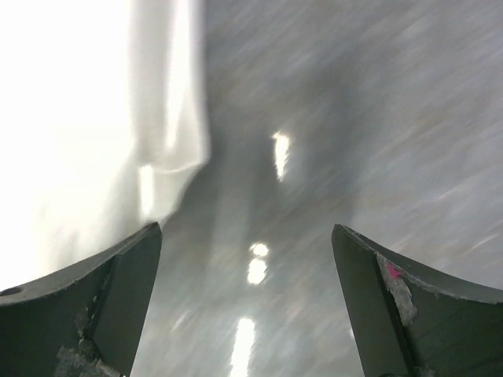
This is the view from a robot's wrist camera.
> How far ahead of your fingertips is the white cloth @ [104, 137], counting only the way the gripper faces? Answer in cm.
That'd be 3.2 cm.
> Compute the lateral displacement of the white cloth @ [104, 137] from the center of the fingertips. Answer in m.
About 0.067 m to the left.
